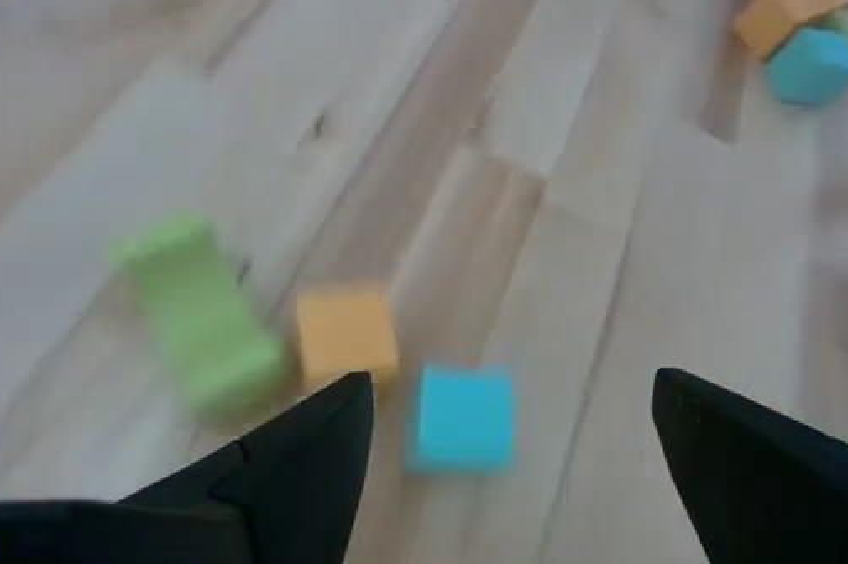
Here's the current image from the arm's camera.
<question>Would sliding the green bar a little rightward in the image bring it nearer to the light blue cube at (462, 418)?
Options: yes | no</question>
<answer>yes</answer>
<question>Reading the camera's view from left to right, is the gripper reached before the green bar?
Options: no | yes</question>
<answer>no</answer>
